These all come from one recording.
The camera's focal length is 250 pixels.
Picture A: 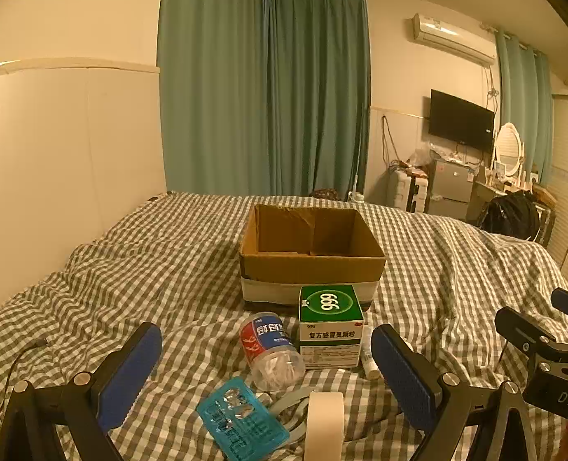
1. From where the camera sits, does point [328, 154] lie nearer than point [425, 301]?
Nope.
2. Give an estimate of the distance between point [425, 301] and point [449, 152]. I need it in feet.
7.2 feet.
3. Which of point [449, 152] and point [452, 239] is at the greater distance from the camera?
Point [449, 152].
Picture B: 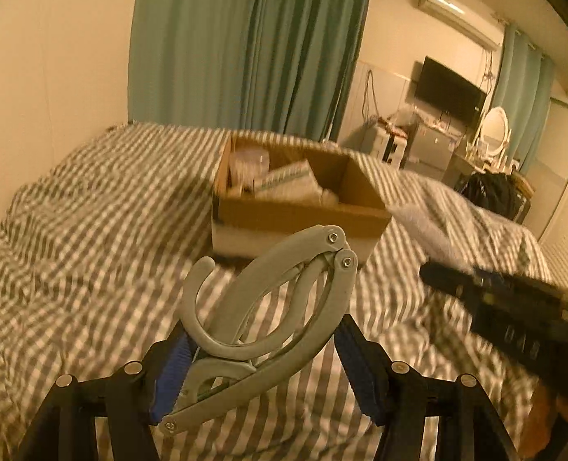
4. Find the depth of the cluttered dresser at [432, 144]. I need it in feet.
5.6 feet.
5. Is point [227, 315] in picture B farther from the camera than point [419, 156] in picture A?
Nope.
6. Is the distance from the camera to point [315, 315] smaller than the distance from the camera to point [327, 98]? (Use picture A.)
Yep.
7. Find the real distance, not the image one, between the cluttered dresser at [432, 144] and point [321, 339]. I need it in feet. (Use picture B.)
7.0 feet.
